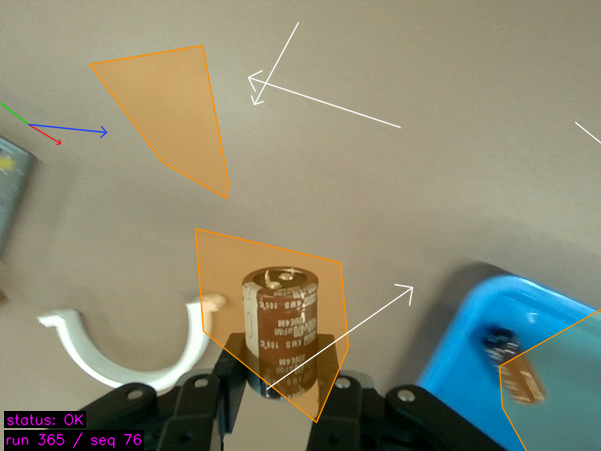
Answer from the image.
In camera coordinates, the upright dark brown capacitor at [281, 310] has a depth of 135 mm.
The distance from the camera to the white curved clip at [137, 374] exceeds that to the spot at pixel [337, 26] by 81 mm.
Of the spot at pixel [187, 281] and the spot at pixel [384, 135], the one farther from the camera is the spot at pixel [187, 281].
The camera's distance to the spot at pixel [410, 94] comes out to 319 mm.
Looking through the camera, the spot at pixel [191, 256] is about 372 mm away.
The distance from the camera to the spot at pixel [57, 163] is 375 mm.
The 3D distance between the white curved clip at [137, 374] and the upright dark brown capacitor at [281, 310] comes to 343 mm.
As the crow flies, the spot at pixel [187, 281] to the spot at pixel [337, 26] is 284 mm.
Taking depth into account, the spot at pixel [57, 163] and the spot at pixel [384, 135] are 332 mm apart.
